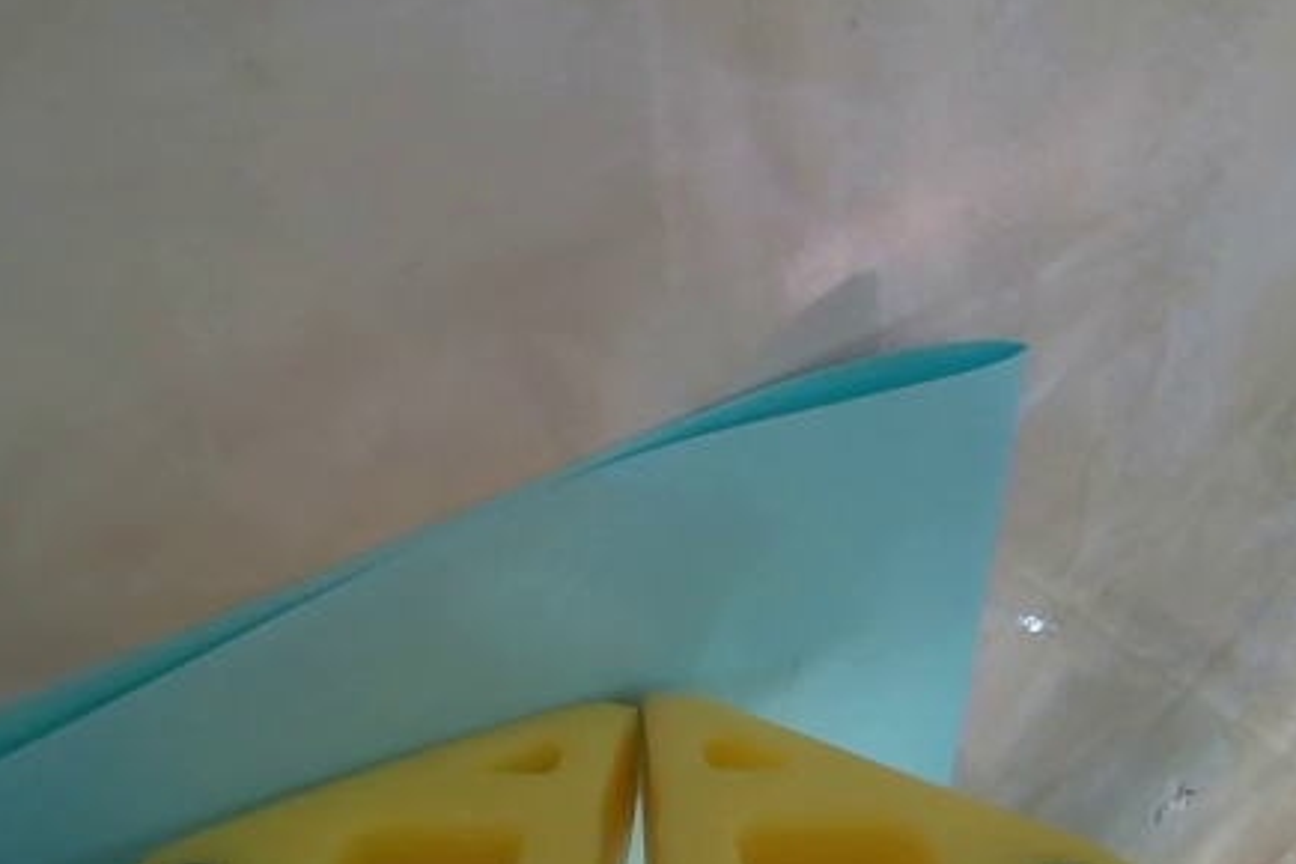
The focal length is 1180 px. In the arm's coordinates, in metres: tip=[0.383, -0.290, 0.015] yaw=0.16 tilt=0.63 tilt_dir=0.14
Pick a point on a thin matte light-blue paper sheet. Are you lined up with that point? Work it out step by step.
Thin matte light-blue paper sheet: pixel (779, 549)
Spot straight below the gripper: (628, 748)
Offset right in the image: about 0.013 m
Offset up in the image: about 0.016 m
Image right, in the arm's axes = (cos(yaw), sin(yaw)) = (cos(0.16), sin(0.16)) = (0.987, 0.159)
Image up, in the arm's axes = (-sin(yaw), cos(yaw)) = (-0.159, 0.987)
Move = offset right * image right + offset up * image up = 0.013 * (0.987, 0.159) + 0.016 * (-0.159, 0.987) = (0.010, 0.018) m
New position = tip + move = (0.383, -0.290) + (0.010, 0.018) = (0.393, -0.272) m
Distance to move = sqrt(0.010^2 + 0.018^2) = 0.021 m
Lined up (within 0.02 m)? 0.021 >= 0.02, so no
